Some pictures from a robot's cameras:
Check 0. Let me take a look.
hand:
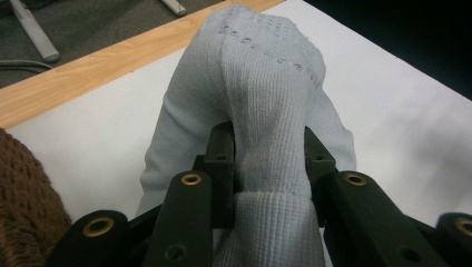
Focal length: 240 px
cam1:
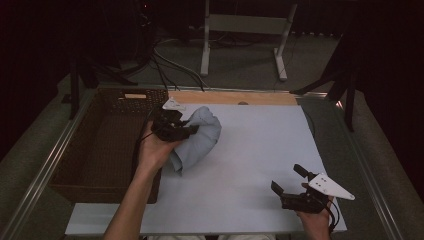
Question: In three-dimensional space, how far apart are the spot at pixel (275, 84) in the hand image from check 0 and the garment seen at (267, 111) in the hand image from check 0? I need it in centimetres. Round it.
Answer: 1 cm

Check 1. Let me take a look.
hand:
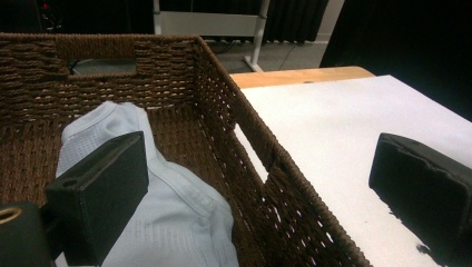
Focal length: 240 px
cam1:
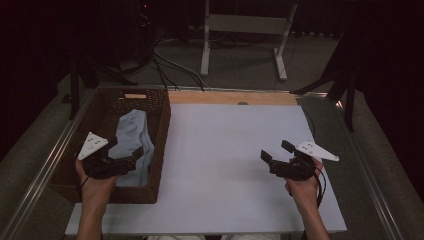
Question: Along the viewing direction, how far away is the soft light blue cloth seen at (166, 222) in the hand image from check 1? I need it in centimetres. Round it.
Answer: 18 cm

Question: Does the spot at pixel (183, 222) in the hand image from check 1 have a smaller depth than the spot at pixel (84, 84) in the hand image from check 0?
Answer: yes

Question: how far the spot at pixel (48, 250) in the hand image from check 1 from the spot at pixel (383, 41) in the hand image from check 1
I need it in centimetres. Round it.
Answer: 166 cm

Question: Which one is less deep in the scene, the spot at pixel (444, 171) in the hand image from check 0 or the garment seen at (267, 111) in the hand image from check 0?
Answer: the garment seen at (267, 111) in the hand image from check 0

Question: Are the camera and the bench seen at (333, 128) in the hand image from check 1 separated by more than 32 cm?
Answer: yes

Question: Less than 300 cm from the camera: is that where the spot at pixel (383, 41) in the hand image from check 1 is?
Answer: yes

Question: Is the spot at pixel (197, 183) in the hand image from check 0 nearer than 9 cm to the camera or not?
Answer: yes

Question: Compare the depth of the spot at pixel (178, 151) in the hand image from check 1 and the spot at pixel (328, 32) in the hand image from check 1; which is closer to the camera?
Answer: the spot at pixel (178, 151) in the hand image from check 1

